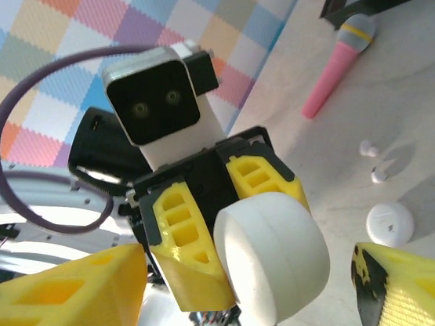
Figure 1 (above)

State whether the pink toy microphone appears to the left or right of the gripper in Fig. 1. Right
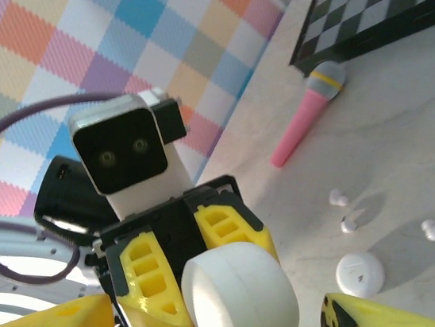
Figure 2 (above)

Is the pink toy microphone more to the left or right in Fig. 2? Right
